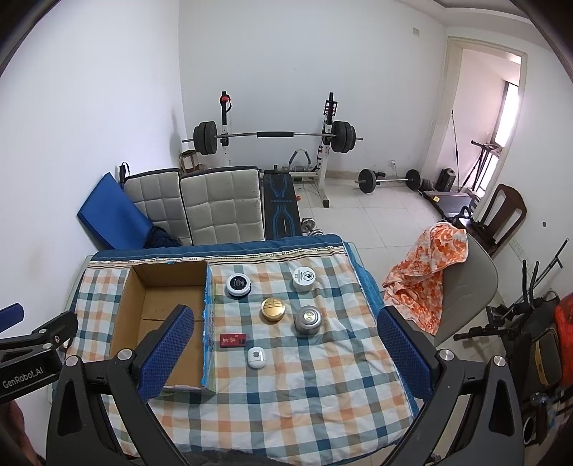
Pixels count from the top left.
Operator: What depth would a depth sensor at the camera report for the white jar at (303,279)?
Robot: 68.4 centimeters
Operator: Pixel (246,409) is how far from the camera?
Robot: 42.3 centimeters
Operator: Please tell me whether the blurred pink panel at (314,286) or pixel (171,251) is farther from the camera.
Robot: Not in frame
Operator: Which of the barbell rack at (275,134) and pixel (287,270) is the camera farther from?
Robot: The barbell rack at (275,134)
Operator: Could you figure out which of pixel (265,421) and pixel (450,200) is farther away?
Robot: Pixel (450,200)
